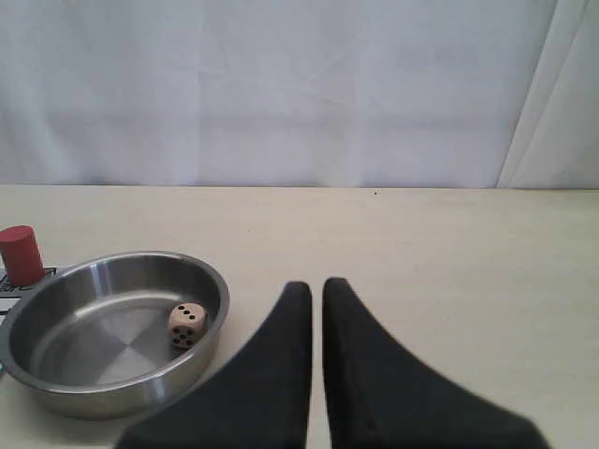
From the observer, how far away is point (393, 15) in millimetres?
620

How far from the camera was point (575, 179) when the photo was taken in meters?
0.734

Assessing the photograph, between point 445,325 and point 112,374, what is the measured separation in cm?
29.8

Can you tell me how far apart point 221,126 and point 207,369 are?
39.7 cm

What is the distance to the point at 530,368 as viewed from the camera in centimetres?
39.5

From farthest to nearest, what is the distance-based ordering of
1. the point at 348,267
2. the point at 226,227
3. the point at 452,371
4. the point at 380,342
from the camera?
the point at 226,227, the point at 348,267, the point at 452,371, the point at 380,342

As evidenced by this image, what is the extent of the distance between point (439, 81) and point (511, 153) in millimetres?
166

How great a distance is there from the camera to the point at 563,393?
1.217 feet

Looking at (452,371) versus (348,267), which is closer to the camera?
(452,371)

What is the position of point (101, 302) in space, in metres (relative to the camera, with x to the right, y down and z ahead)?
(-0.194, 0.096, 0.459)

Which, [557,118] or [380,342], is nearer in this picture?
[380,342]

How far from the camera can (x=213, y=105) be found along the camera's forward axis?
67.3 cm

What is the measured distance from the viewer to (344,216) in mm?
644

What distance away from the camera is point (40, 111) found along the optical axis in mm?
675

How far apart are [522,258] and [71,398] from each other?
1.602 ft

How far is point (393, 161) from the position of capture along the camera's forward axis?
72.1cm

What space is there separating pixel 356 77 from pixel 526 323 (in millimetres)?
388

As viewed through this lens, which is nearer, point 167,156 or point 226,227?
point 226,227

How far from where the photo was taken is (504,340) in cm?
42.6

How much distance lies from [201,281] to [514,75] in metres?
0.520

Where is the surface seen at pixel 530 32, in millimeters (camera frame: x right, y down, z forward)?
(314, -236, 632)

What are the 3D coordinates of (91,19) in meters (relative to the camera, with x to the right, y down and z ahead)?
(-0.274, -0.247, 0.616)

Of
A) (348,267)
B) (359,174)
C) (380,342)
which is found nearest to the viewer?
(380,342)
